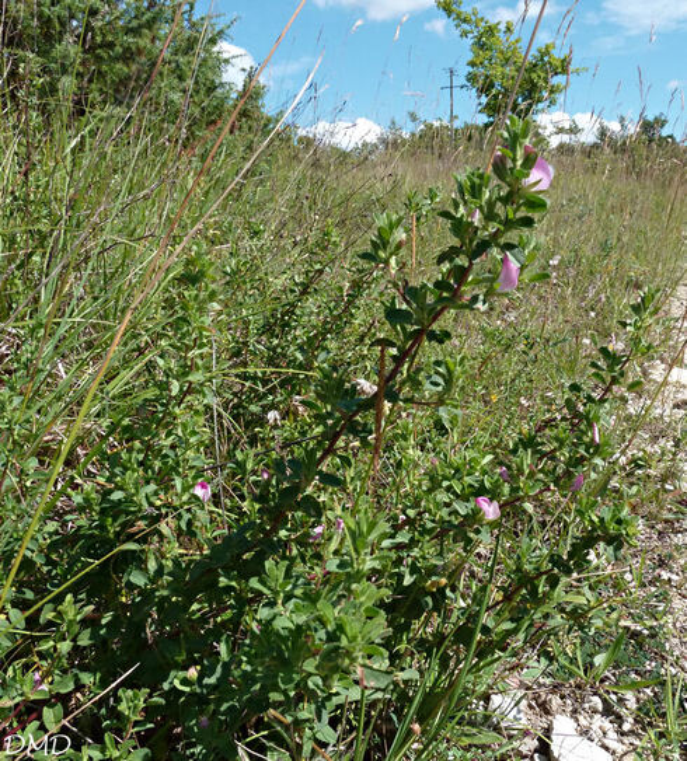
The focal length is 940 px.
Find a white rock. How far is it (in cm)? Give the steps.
Pixel: (572, 743)
Opposite edges: (551, 729), (611, 760)
Span in pixels = √((611 - 551)² + (760 - 729)²) = 68 px
Physical span ≈ 6.5 cm
Depth = focal length · physical span / span in pixels = 940 · 6.5 / 68 = 89.9 cm
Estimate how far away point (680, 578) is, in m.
1.13
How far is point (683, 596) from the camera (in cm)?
110.8
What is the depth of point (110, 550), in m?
0.83
